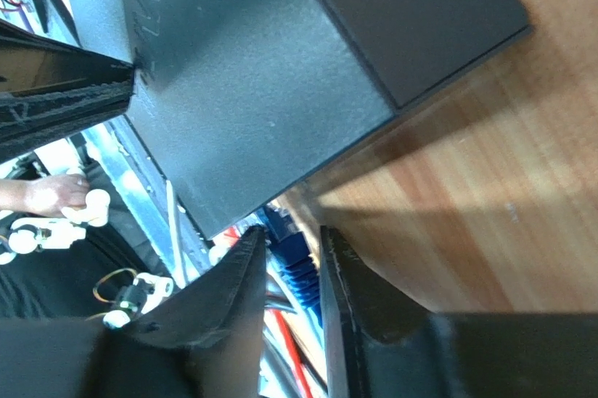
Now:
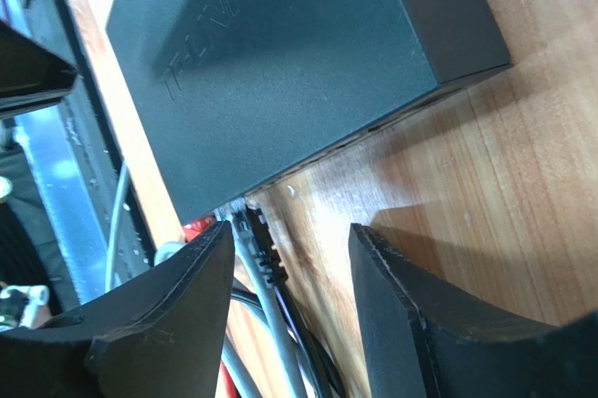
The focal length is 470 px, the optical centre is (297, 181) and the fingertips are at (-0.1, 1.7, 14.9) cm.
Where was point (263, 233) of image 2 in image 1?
[295, 234]
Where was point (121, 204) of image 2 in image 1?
[175, 206]
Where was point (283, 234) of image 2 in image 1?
[310, 235]
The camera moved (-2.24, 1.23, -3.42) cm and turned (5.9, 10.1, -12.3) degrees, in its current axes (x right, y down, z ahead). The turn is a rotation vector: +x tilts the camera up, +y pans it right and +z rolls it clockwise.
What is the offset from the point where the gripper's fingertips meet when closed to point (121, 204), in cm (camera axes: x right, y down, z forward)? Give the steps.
In image 1: (175, 206)
Lens distortion: small
Corrected for the turn = (175, 206) rotated by (-5.9, -10.1, 12.3) degrees = (72, 220)
Disparity in x = 72 − 121 = -49 px
Pixels from centre = 72 − 297 = -225 px
Depth = (focal length × move right − pixels from centre × move ahead) / disparity = (470 × (-2.24) − (-225) × (-3.42)) / (-49) = (-1052.8 − 769.5) / (-49) = -1822.3 / (-49) = 37.2 cm
Right of the camera = (x − centre x) × depth / focal length = (121 − 297) × 37.2 / 470 = -13.9 cm
Down from the camera = (y − centre y) × depth / focal length = (204 − 181) × 37.2 / 470 = 1.8 cm
Offset = (right, down, depth) − fingertips = (-13.9, 1.8, 37.2) − (-0.1, 1.7, 14.9) = (-13.8, 0.1, 22.3) cm
Between the fingers? no
